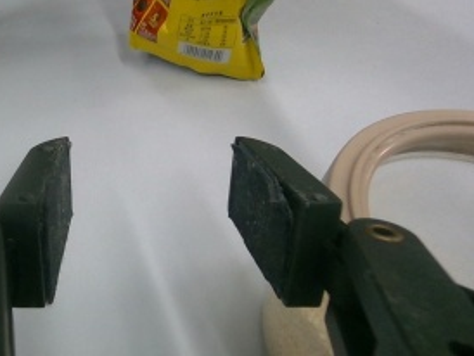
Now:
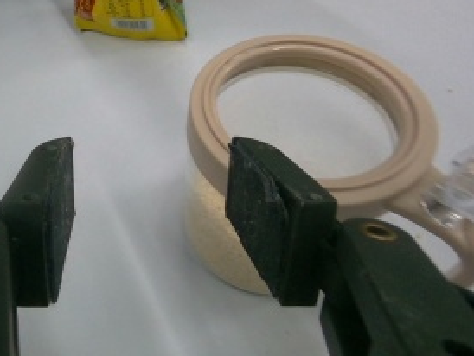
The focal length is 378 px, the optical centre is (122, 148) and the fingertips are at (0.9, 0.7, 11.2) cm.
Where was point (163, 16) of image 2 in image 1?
[242, 49]
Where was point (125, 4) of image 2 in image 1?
[206, 27]
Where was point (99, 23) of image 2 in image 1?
[162, 45]
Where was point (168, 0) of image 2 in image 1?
[250, 33]
